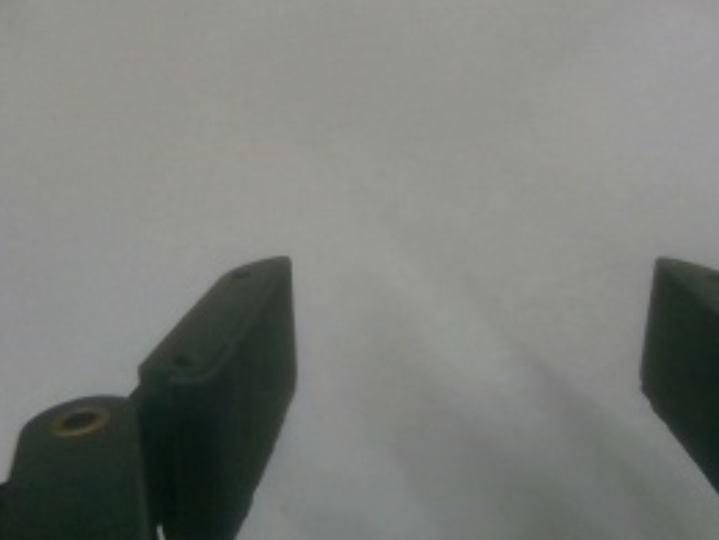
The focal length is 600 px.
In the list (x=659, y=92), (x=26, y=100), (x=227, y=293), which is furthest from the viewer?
(x=26, y=100)

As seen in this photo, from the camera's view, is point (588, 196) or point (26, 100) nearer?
point (588, 196)

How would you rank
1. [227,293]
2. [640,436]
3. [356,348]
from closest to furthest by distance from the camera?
1. [227,293]
2. [640,436]
3. [356,348]

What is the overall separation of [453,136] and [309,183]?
0.045m

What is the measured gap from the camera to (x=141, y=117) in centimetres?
20.1

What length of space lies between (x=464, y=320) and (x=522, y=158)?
56mm

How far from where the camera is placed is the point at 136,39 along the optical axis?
222 millimetres

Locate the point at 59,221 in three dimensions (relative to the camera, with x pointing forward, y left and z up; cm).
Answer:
(18.2, 8.6, 1.4)

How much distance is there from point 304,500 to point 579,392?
0.066m

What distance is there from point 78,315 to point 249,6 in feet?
0.427

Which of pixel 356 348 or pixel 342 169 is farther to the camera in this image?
pixel 342 169

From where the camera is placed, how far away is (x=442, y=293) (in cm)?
15.2

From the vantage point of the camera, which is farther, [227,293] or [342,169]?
[342,169]

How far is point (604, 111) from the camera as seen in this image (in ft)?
0.579

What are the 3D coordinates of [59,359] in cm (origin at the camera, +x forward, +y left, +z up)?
(15.8, 7.4, -2.2)

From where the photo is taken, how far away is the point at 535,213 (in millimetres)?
161

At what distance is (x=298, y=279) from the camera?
0.160 meters

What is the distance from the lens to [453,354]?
0.470 ft

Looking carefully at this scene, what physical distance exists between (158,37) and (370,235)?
0.121m

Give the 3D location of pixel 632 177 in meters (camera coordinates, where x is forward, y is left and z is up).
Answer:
(0.163, -0.078, 0.026)

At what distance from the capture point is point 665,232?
0.499 feet

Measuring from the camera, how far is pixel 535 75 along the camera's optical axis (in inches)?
7.40

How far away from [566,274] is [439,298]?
0.033 metres
